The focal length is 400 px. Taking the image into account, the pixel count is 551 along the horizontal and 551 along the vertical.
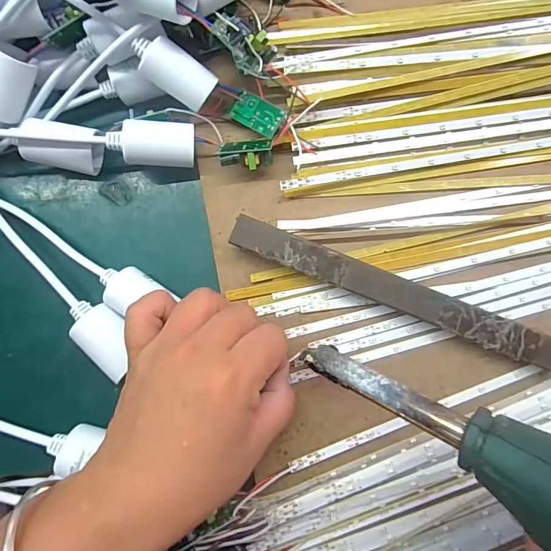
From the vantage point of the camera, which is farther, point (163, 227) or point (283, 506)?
point (163, 227)

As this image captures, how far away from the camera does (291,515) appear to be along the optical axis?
24.3 cm

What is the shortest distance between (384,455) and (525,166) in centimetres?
20.9

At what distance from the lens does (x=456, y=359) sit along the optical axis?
25.4cm

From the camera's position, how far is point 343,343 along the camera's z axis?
0.26 m

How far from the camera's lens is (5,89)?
25.1 centimetres

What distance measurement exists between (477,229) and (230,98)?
0.618 ft

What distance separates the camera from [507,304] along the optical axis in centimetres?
25.1

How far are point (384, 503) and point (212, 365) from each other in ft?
0.47

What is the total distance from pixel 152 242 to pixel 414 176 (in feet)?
0.60

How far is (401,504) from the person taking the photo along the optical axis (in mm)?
248

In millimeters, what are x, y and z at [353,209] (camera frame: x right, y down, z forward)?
(53, -46, 262)

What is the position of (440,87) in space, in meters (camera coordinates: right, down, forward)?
(0.111, -0.126, 0.246)

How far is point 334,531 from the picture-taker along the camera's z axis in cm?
25.3

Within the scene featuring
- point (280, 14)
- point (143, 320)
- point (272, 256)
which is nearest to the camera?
point (143, 320)

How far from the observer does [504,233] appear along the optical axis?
0.821 ft

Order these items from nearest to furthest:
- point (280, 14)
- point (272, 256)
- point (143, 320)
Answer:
point (143, 320)
point (272, 256)
point (280, 14)

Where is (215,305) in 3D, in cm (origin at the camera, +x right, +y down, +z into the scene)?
(-3.3, 1.5, 23.3)

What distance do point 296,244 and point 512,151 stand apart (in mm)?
162

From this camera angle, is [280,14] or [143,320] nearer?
[143,320]

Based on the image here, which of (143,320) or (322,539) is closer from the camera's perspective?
(143,320)

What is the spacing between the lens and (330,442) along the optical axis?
0.26m

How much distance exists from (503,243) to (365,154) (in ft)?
0.35
